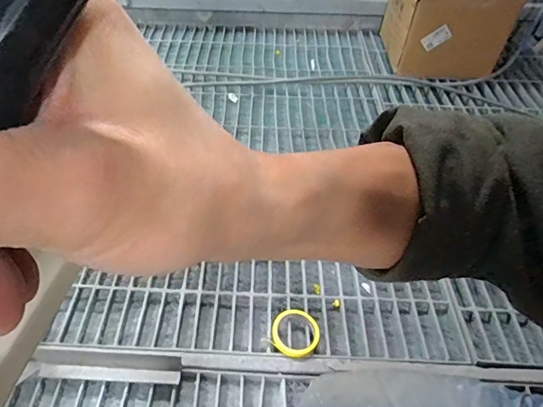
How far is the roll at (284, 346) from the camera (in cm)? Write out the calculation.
Edge pixels: (270, 333), (320, 334)
Actual size ≈ 10.5 cm
Size in pixels = √((320 - 270)² + (334 - 333)²) = 50 px
Focal length ≈ 430 px
Depth = focal length · actual size / size in pixels = 430 · 10.5 / 50 = 90.3 cm
